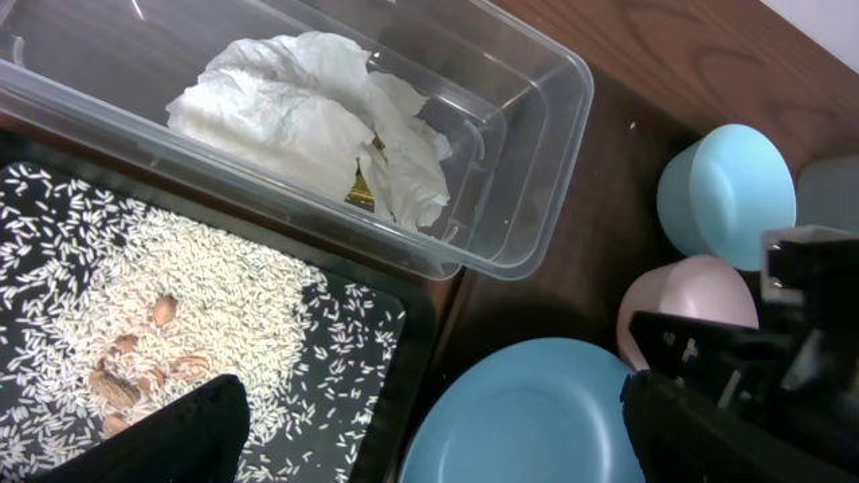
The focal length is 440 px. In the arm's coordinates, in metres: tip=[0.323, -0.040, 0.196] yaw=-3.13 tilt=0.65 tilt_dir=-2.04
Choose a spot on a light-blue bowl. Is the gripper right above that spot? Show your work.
Light-blue bowl: at (726, 196)
Where the gripper would land: (328, 324)
Error right in the picture ≈ 0.346 m
Error up in the picture ≈ 0.108 m
Picture right, in the arm's axes = (cos(yaw), sin(yaw)) = (cos(-3.13), sin(-3.13)) = (-1.000, -0.012)
Picture up, in the arm's axes = (-sin(yaw), cos(yaw)) = (0.012, -1.000)
Move = error right × picture right + error up × picture up = 0.346 × (-1.000, -0.012) + 0.108 × (0.012, -1.000) = (-0.345, -0.112) m
Goal = tip + move = (0.323, -0.040) + (-0.345, -0.112) = (-0.022, -0.152) m
Length of the move = √((-0.345)² + (-0.112)²) = 0.363 m
Lined up (within 0.02 m)? 0.363 ≥ 0.02, so no
